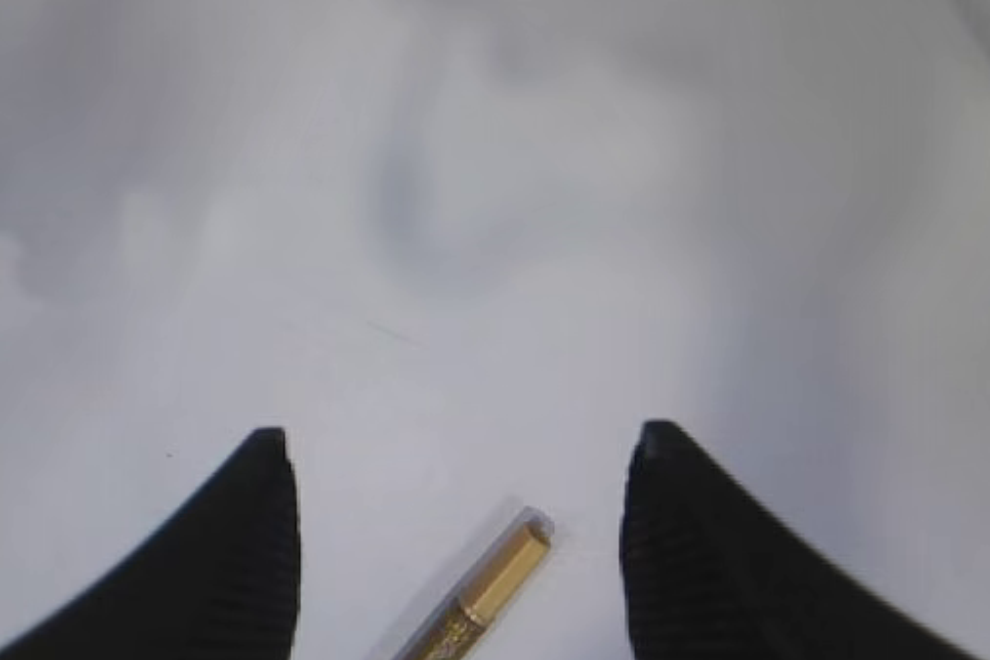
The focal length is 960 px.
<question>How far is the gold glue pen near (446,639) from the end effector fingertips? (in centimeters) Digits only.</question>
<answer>20.6</answer>
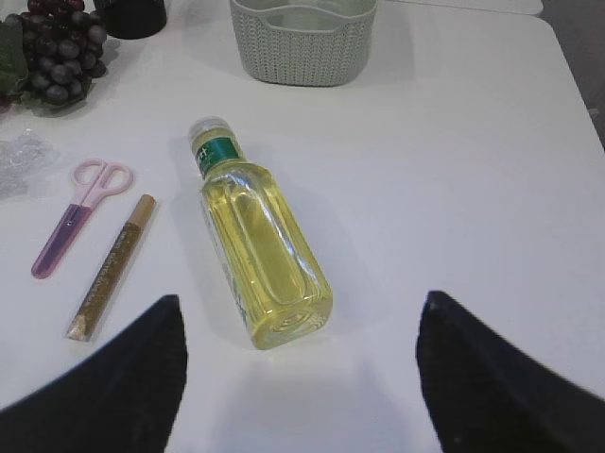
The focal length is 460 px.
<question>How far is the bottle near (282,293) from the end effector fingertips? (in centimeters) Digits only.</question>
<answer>18.8</answer>
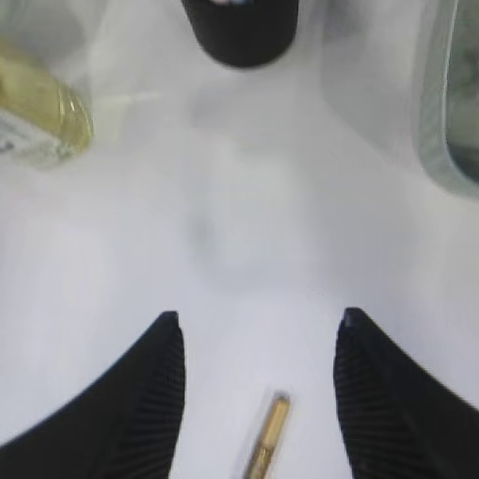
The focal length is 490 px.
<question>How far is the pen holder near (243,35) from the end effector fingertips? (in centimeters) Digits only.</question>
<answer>23.8</answer>
